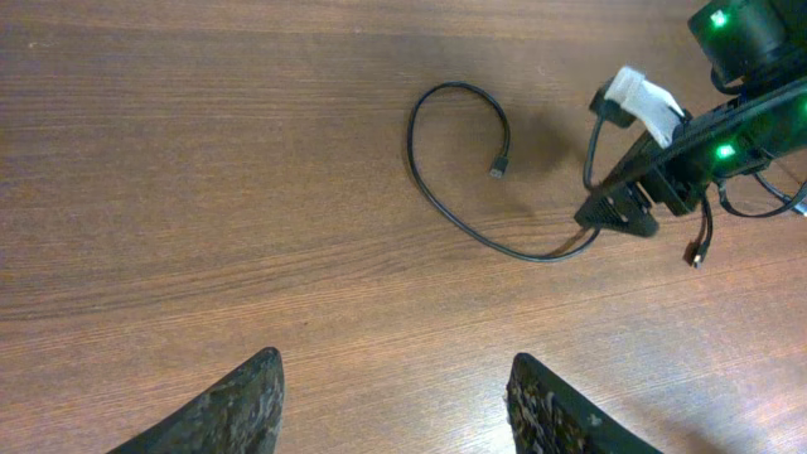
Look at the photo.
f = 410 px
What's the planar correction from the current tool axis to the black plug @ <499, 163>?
10.8cm right / 6.7cm down.
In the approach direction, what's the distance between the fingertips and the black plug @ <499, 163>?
About 37.9cm.
